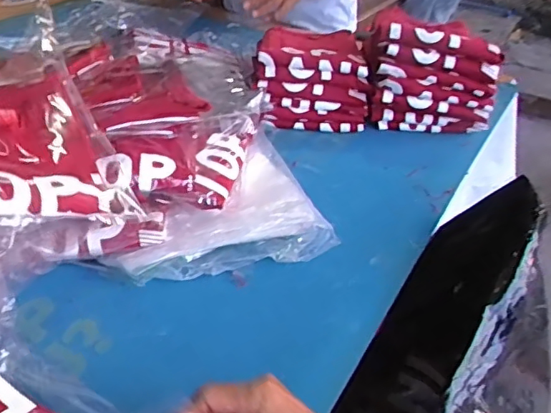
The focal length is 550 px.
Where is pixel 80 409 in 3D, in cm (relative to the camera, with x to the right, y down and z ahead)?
(-16.2, 16.9, 45.6)

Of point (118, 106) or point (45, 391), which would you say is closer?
point (45, 391)

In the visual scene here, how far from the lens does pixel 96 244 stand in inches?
24.73

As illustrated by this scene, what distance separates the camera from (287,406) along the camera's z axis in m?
0.394

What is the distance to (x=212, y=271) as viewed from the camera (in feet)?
2.055

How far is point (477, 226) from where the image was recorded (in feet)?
2.565

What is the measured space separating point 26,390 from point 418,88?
2.275ft

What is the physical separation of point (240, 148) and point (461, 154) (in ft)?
1.192

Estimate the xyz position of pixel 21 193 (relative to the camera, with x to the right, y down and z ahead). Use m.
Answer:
(-0.256, -0.013, 0.551)

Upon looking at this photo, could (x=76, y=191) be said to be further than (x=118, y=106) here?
No

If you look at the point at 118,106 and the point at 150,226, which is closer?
the point at 150,226

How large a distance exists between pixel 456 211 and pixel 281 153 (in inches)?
27.37

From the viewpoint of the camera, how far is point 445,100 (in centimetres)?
89.2

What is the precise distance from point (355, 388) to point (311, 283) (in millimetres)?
250

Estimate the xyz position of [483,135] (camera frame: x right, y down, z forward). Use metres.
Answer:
(0.355, -0.122, 0.936)

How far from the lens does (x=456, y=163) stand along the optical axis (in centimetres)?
85.3

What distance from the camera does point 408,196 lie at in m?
0.796

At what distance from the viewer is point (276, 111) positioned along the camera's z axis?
0.918m

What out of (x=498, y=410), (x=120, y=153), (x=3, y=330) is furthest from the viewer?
(x=120, y=153)

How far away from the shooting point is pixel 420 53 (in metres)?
0.854

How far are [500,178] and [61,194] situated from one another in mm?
1028

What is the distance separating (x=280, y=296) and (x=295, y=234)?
0.298ft

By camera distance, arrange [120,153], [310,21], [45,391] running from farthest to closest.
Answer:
[310,21], [120,153], [45,391]
